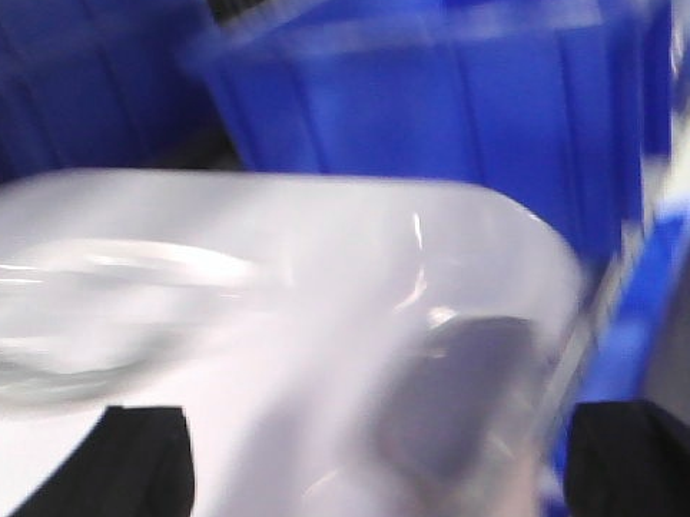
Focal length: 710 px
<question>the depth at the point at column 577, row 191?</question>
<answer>around 43.7 cm</answer>
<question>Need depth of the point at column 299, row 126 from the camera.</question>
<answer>around 53.7 cm</answer>
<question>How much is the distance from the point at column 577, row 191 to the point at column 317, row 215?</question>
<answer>around 19.7 cm</answer>
